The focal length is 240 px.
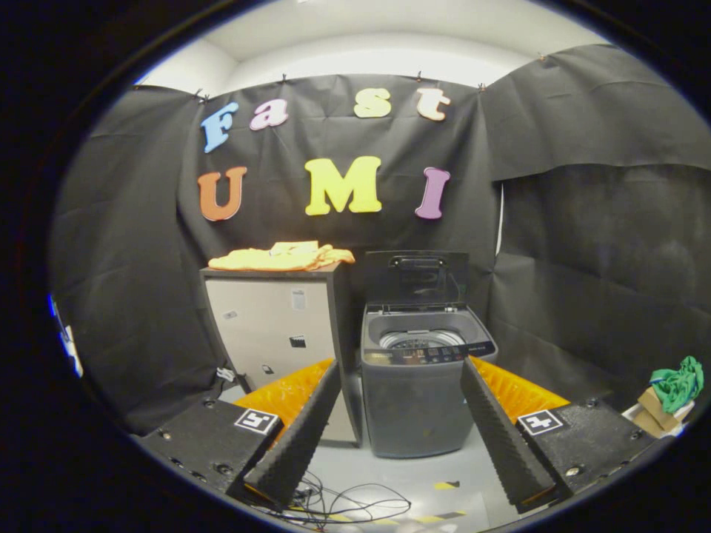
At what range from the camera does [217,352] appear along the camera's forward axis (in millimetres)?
1261

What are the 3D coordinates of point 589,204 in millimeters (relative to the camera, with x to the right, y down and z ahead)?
(759, -253, 475)

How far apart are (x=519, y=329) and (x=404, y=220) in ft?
2.684

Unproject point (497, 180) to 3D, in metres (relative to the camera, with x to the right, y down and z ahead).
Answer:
(0.642, -0.479, 0.907)

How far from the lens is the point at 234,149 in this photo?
1014 mm

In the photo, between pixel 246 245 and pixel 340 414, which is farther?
pixel 246 245

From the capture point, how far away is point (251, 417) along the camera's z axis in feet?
0.242

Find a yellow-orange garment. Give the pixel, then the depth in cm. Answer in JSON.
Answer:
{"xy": [281, 257], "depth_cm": 64.6}

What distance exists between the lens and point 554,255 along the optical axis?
69.1 centimetres

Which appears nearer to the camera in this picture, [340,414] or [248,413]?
[248,413]

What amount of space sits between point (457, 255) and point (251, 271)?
63.7 cm

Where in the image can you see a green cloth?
[679, 383]

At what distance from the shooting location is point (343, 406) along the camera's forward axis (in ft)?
2.325

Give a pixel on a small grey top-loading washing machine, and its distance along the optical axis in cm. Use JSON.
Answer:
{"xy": [414, 385], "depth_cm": 55.3}

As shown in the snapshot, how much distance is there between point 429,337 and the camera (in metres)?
0.744

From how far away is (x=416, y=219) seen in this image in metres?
1.105

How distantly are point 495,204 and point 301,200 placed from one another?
3.114ft

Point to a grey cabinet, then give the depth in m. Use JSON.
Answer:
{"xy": [273, 333], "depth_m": 0.633}

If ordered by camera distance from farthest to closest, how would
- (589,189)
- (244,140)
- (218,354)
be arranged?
(218,354) > (244,140) > (589,189)

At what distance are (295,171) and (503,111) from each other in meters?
1.058

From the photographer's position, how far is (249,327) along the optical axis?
63.2cm
